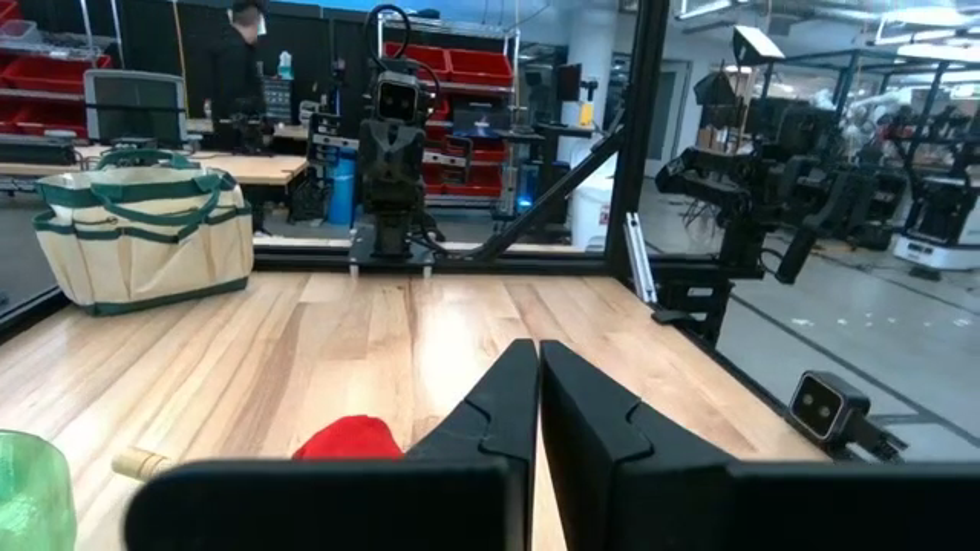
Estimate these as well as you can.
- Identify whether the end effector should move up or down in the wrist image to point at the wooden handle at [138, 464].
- Down.
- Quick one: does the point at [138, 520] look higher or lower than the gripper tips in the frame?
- Lower.
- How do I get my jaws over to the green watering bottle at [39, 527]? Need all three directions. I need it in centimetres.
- 21.5 centimeters to the left, 12.5 centimeters down, 7.3 centimeters forward.
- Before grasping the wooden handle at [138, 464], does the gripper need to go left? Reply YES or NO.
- YES.
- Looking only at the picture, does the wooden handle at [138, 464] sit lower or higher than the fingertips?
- Lower.
